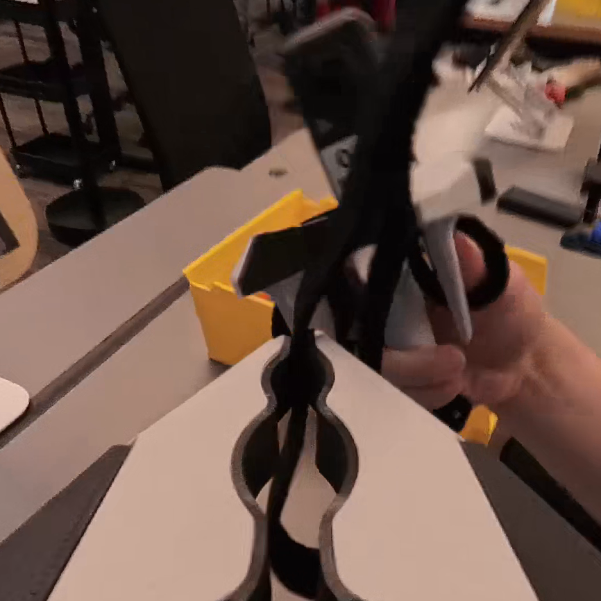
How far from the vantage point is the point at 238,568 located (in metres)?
0.07

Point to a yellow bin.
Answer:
[236, 307]

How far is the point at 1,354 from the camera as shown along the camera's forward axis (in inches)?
21.98

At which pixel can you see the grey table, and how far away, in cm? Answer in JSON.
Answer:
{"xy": [99, 271], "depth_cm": 69.6}

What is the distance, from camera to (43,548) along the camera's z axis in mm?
73

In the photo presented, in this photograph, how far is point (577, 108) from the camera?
56.66 inches

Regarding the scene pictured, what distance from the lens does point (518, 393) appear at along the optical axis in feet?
0.99

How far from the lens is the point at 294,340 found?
5.08 inches
